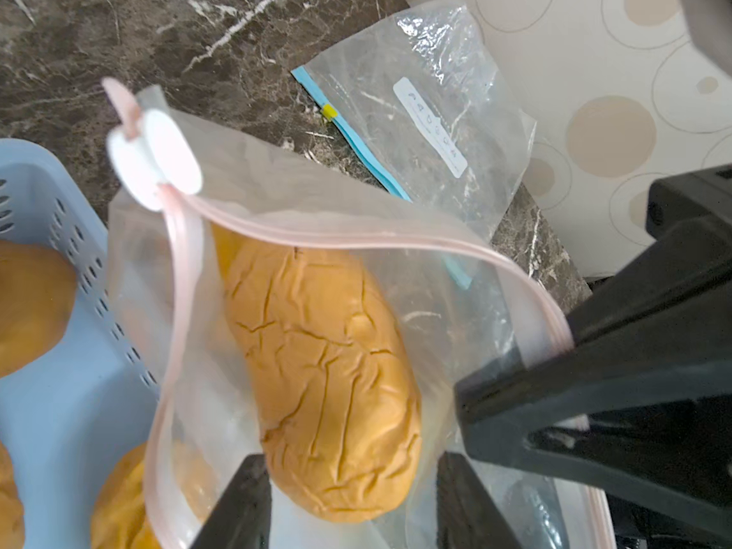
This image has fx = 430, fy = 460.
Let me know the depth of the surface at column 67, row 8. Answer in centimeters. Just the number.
28.5
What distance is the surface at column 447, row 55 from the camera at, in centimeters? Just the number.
51.3
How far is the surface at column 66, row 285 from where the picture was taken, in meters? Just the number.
0.212
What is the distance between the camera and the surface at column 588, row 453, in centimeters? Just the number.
11.8
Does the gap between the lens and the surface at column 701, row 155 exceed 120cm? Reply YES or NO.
NO.
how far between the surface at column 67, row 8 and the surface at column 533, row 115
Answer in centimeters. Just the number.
55.4
